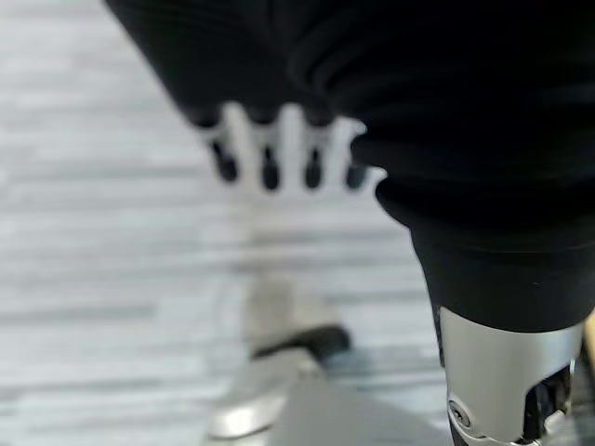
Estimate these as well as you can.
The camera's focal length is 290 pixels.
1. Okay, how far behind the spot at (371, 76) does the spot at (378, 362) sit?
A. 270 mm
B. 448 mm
B. 448 mm
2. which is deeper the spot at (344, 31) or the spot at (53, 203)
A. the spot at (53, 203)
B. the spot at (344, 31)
A. the spot at (53, 203)
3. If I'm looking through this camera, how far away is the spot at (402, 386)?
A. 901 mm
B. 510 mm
B. 510 mm
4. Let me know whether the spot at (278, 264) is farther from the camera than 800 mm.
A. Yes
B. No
B. No
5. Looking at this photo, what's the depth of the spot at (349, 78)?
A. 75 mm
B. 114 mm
A. 75 mm
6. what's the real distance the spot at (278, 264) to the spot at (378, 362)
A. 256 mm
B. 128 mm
A. 256 mm
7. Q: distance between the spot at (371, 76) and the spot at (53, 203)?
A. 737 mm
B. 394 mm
A. 737 mm
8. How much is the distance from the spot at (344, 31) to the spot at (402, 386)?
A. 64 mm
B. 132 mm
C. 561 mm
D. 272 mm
C. 561 mm
